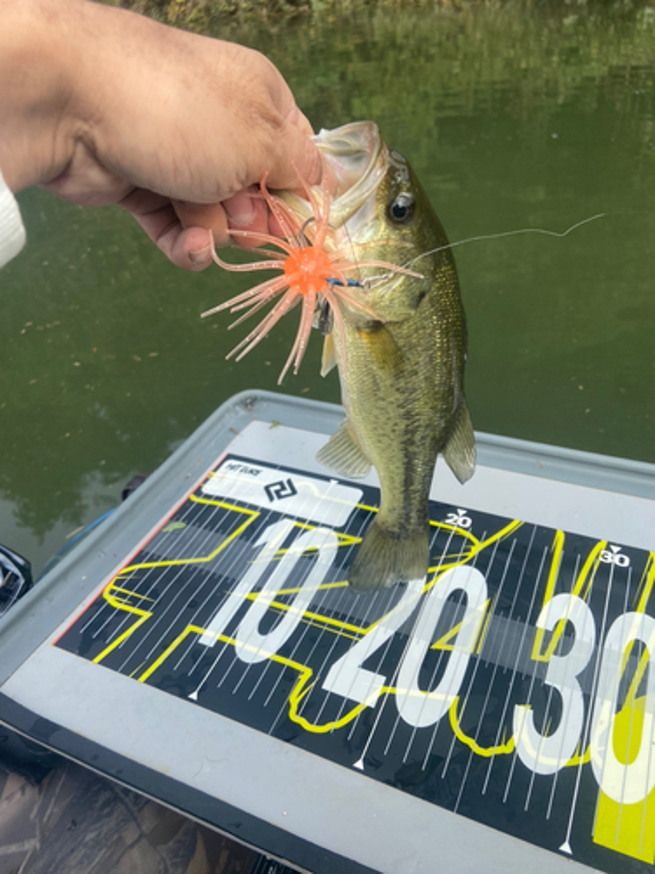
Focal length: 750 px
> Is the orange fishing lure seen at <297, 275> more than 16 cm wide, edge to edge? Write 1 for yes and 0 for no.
0
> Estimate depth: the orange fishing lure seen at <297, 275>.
The orange fishing lure seen at <297, 275> sits about 33.8 cm away.
